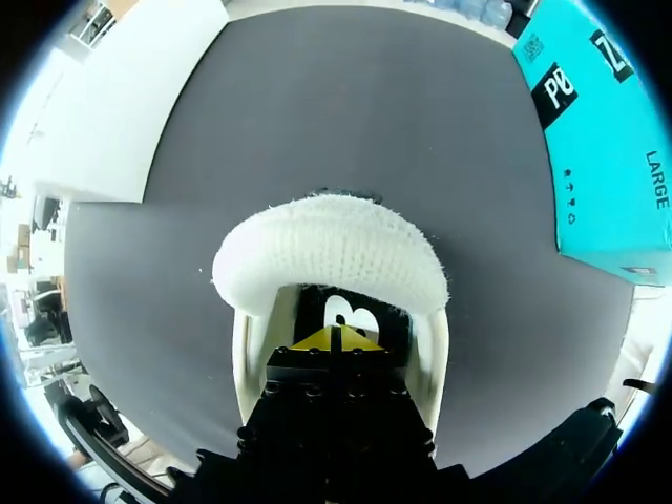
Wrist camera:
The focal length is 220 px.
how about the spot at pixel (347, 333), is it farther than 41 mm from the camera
yes
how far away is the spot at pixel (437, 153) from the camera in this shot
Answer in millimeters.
142 mm
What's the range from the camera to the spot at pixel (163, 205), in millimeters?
159 mm
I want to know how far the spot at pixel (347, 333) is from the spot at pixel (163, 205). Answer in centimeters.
19.6 cm
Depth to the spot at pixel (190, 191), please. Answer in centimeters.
15.6 cm
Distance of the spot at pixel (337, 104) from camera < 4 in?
no
